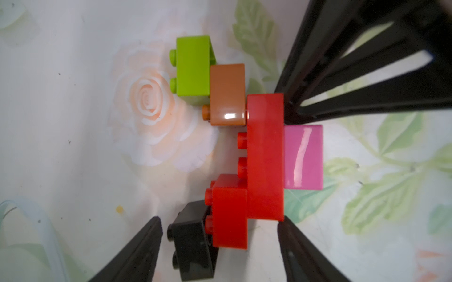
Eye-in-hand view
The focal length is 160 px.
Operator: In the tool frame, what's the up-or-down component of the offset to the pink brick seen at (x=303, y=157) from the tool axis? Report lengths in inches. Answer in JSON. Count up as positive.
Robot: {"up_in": 1.4}
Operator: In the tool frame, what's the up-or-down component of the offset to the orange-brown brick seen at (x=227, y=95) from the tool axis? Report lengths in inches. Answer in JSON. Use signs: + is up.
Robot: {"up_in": 2.6}
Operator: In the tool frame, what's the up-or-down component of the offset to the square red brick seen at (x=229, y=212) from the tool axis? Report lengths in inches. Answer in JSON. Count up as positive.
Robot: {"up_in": 0.4}
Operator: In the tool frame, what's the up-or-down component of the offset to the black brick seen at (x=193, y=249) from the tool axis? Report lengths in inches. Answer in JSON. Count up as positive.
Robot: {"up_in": -0.5}
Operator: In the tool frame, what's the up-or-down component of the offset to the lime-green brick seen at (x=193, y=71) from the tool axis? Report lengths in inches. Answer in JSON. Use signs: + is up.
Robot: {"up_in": 3.1}
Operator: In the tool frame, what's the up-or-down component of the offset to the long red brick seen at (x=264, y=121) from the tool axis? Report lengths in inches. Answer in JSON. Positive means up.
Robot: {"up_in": 2.1}
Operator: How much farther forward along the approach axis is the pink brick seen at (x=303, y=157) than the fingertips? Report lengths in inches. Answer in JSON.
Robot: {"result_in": 0.6}
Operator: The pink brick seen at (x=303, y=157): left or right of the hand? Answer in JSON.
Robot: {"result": "right"}
